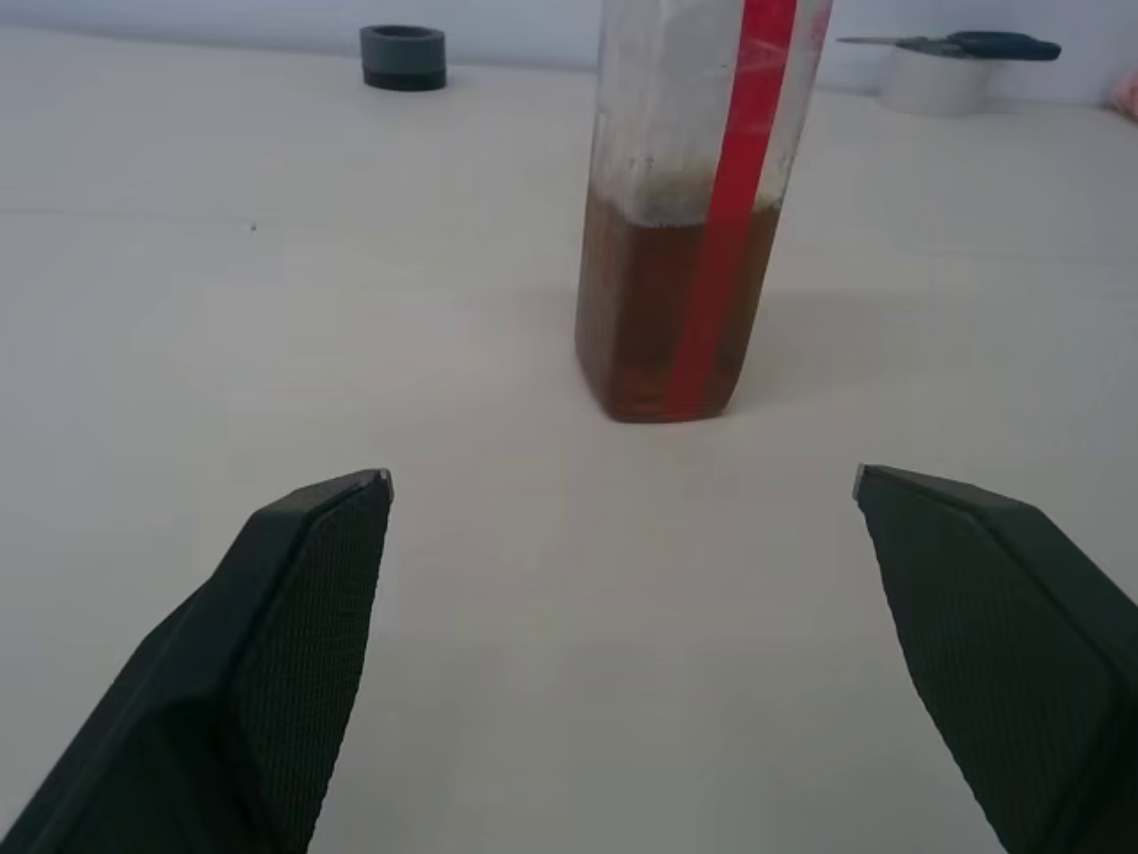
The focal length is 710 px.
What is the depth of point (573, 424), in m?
0.220
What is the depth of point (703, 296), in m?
0.199
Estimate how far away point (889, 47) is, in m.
0.607
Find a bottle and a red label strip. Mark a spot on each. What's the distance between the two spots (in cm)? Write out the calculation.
Bottle: at (705, 88), depth: about 16.9 cm
Red label strip: at (737, 177), depth: about 18.3 cm
Offset across the image: about 2.0 cm
Depth offset = 18.3 - 16.9 = 1.4 cm
Distance = sqrt(offset across the image^2 + depth offset^2) = sqrt(2.0^2 + 1.4^2) = 2.4 cm
